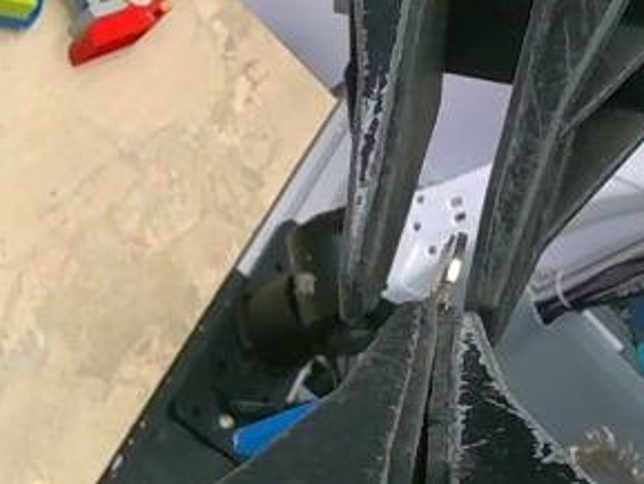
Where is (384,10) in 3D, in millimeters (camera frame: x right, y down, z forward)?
(11, -40, 162)

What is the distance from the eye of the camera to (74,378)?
2.079 ft

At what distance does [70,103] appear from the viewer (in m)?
0.711

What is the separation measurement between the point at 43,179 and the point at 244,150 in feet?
0.596

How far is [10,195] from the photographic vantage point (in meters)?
0.654

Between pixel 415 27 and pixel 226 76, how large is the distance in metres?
0.673

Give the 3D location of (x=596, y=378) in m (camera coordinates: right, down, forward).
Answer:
(0.291, 0.144, 0.992)

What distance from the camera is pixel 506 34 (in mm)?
197

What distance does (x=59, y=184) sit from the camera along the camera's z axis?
681 mm

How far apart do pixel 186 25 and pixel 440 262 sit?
35.4cm

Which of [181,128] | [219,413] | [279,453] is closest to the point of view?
[279,453]

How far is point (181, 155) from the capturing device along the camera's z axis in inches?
29.83

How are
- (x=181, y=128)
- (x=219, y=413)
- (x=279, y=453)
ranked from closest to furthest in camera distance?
(x=279, y=453), (x=219, y=413), (x=181, y=128)

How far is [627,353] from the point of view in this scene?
105.5cm

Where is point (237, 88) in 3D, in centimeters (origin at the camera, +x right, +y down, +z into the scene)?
(-6.8, -13.1, 82.9)

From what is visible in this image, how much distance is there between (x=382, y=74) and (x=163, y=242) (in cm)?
56.7

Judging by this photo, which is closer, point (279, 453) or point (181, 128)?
point (279, 453)

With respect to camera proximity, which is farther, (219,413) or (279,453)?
(219,413)

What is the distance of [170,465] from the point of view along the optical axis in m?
0.644

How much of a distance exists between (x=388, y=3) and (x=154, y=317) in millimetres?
548

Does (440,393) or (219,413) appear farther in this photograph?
(219,413)

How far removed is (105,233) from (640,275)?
20.16 inches

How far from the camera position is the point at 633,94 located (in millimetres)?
191
